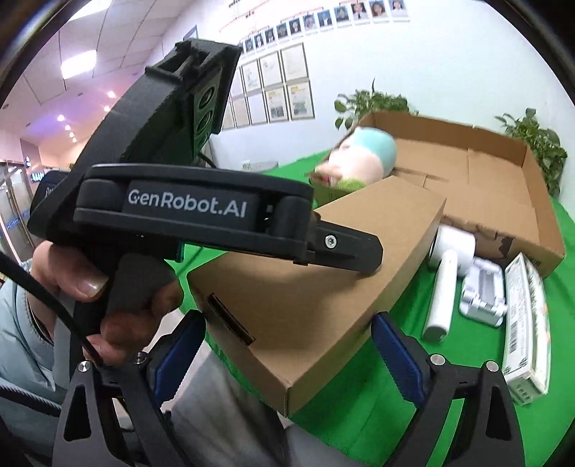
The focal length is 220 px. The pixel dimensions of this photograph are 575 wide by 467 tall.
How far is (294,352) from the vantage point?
8.7 cm

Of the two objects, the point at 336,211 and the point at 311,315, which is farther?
the point at 336,211

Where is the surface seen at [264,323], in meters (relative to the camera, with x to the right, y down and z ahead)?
(-0.011, 0.034, 0.099)

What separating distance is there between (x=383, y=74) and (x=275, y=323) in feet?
5.175

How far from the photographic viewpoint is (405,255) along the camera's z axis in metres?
0.140

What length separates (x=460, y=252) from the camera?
0.227 metres

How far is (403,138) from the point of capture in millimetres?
551

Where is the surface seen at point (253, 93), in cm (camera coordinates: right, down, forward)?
(-32.7, -149.3, 172.1)

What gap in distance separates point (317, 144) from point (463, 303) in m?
1.715

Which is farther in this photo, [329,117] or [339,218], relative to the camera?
[329,117]

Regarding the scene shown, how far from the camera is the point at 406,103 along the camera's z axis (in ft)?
3.294

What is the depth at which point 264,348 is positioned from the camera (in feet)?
0.292

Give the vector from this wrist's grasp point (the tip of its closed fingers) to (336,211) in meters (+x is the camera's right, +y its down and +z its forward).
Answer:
(0.041, -0.069, 0.058)

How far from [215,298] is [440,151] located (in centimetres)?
65.5

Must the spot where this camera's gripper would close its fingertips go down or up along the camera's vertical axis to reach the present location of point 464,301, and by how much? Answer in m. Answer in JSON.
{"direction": "down", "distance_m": 0.027}

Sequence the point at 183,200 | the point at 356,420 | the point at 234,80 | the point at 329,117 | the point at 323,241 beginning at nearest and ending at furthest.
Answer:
1. the point at 183,200
2. the point at 323,241
3. the point at 356,420
4. the point at 329,117
5. the point at 234,80

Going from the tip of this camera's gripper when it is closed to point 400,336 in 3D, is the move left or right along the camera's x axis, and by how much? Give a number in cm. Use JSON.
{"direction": "right", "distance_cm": 5.4}

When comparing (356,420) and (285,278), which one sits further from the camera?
(356,420)

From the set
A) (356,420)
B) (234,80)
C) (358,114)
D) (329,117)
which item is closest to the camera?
(356,420)

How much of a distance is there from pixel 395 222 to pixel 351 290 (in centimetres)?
9.4

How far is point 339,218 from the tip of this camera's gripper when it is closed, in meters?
0.088

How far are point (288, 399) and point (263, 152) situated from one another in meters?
2.267

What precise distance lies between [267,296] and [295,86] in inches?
74.39

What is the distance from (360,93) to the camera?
107.3cm

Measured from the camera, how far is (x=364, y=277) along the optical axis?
122 millimetres

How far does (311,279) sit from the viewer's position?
4.74 inches

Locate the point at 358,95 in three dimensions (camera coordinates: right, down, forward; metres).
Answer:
(0.430, -0.946, 1.068)
